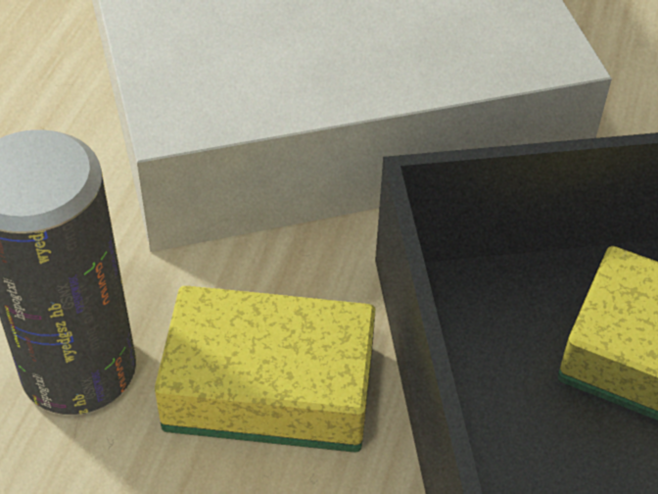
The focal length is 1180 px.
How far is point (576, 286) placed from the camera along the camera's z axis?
0.58 m

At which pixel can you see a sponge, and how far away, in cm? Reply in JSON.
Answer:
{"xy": [266, 369], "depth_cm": 51.0}

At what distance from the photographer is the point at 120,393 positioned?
1.754ft

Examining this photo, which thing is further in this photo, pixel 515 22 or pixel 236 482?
pixel 515 22

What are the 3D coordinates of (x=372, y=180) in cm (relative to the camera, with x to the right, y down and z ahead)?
(2.2, -3.4, 59.9)

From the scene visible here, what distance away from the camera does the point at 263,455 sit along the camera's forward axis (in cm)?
52.2

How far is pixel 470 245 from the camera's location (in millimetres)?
586

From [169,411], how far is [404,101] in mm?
188

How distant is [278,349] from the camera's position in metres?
0.52

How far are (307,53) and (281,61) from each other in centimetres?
1.5

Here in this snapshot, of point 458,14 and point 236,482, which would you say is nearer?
point 236,482

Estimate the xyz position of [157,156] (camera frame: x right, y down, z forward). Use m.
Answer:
(-0.080, -0.042, 0.547)

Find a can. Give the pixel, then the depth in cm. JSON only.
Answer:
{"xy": [52, 268], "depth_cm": 45.0}

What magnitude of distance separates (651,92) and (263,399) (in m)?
0.32

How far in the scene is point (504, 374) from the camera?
54.8 cm

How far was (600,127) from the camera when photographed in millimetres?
661

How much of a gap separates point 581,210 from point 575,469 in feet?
0.43

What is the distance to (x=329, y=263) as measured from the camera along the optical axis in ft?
1.95
